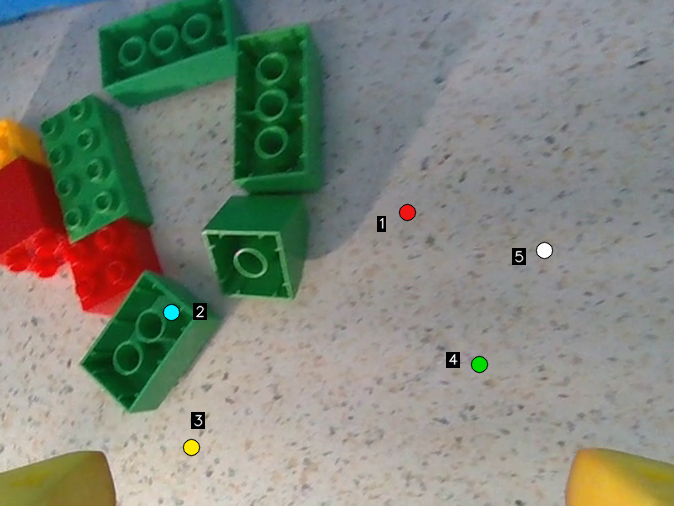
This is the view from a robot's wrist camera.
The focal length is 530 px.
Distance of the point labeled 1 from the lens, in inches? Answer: 8.3 in
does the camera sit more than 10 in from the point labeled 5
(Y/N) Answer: N
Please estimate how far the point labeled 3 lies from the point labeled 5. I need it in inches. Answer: 6.4 in
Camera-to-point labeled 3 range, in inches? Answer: 8.4 in
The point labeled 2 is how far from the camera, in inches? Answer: 8.2 in
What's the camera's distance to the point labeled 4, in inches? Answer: 7.6 in
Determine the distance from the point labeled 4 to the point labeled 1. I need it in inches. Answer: 2.6 in
